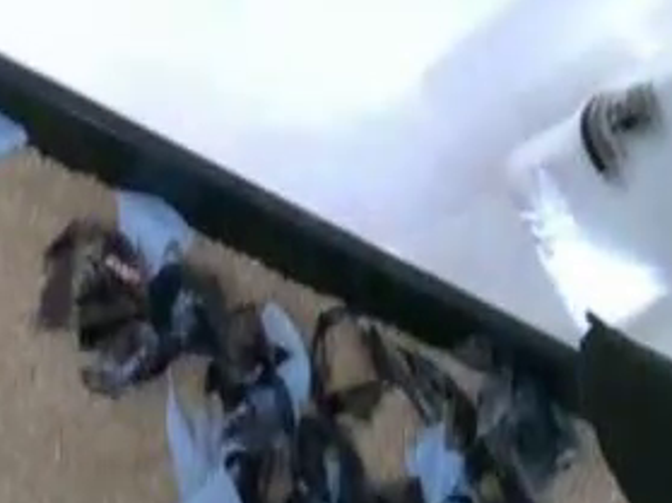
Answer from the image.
Q: Work out whether the spot at x=275, y=18 or the spot at x=95, y=200 is the more distant one. Reply in plain English.
A: Of the pair the spot at x=275, y=18 and the spot at x=95, y=200, the one farther out is the spot at x=95, y=200.
Q: Work out whether the spot at x=266, y=229 or the spot at x=263, y=25 is the more distant one. Reply in plain English.
A: Of the pair the spot at x=266, y=229 and the spot at x=263, y=25, the one farther out is the spot at x=266, y=229.
Q: Camera-to-spot at x=109, y=229 range in cm? Reply in plain English.
A: The spot at x=109, y=229 is at a depth of 47.8 centimetres.
Q: what is distance of the spot at x=116, y=54 to the camera
Give it in cm. Reply in plain English.
A: In this image, the depth of the spot at x=116, y=54 is roughly 42.8 centimetres.
Q: More than 70 centimetres between the camera and the spot at x=39, y=261? Write 1 for yes and 0 for no.
A: 0
